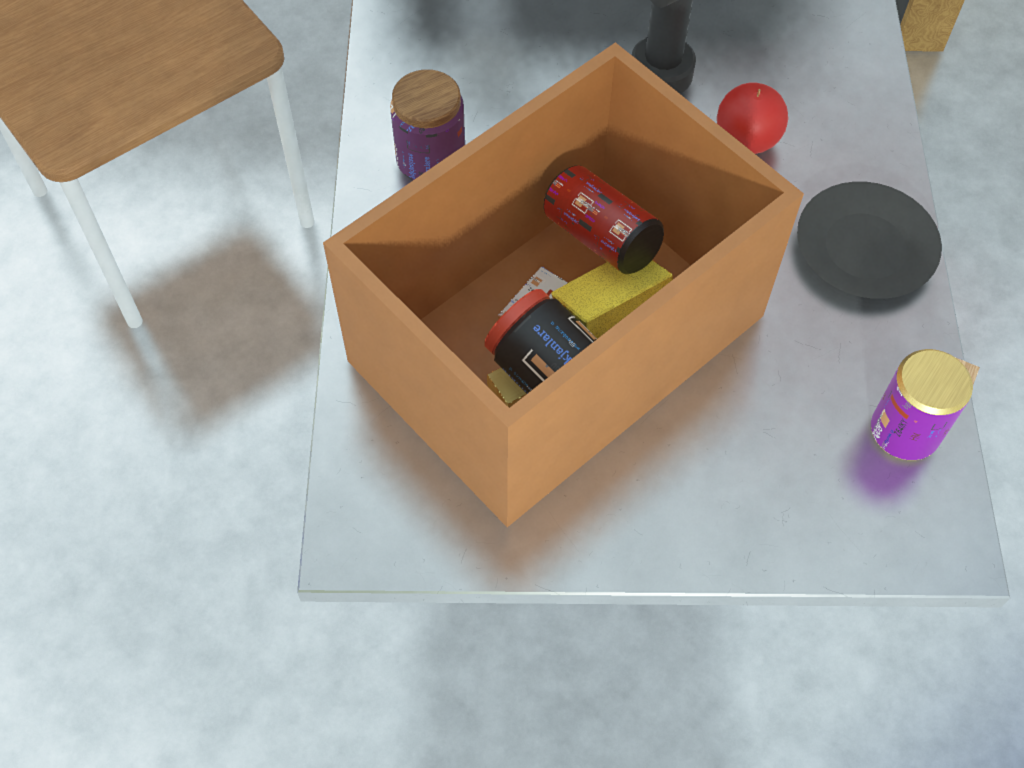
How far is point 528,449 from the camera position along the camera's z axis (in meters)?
1.179

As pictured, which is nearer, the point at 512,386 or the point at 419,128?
the point at 512,386

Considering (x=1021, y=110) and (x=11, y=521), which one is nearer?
(x=11, y=521)

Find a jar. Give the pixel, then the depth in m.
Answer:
[426,120], 1.411 m

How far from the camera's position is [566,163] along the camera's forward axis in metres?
1.401

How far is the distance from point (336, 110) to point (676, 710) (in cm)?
138.4

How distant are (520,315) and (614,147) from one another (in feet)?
0.902

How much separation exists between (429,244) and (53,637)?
1.163 meters

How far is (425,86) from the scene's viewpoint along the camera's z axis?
1.433 metres

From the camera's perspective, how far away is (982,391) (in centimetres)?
232.5

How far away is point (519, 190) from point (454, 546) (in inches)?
15.11

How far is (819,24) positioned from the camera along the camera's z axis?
163.7cm

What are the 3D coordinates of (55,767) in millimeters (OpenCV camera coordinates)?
(-707, 594, 1988)

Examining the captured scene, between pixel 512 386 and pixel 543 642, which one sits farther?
pixel 543 642

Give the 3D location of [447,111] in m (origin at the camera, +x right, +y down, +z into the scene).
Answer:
(-0.071, -0.301, 1.416)

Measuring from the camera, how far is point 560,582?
4.159 ft

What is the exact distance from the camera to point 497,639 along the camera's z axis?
209.3cm

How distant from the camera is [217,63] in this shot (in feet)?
6.848
